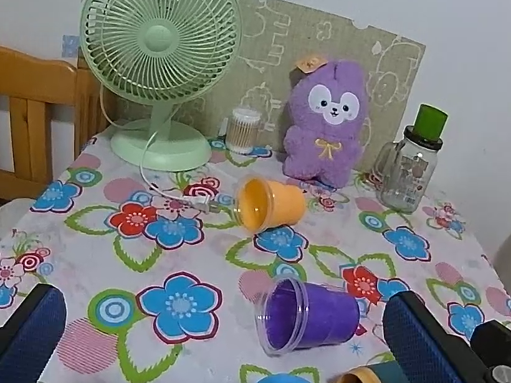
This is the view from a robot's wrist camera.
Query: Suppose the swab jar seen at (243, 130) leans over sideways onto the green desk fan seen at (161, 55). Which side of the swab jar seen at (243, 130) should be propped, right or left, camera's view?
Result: Left
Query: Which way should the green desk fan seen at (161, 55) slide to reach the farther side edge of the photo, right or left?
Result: Right
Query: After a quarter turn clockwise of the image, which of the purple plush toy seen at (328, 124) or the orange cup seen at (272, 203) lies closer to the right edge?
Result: The purple plush toy
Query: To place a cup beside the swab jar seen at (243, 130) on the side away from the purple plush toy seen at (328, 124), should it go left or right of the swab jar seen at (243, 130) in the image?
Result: Left
